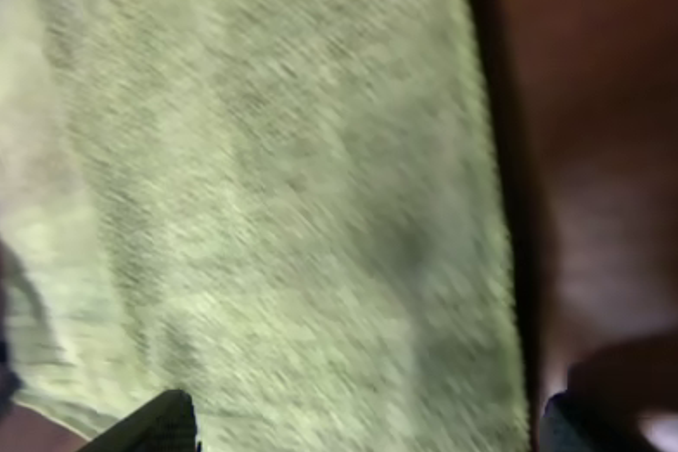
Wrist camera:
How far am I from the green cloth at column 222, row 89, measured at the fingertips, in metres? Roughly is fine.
The fingertips are 0.08 m from the green cloth at column 222, row 89.
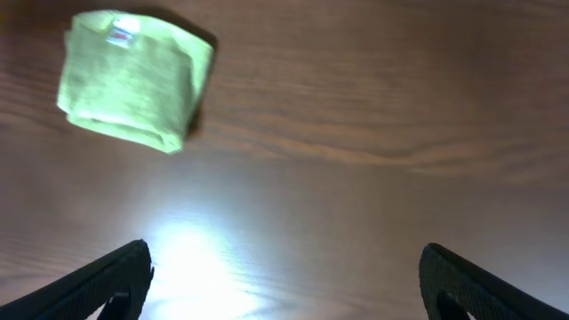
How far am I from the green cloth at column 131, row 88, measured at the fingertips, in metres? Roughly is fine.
The fingertips are 0.28 m from the green cloth at column 131, row 88.
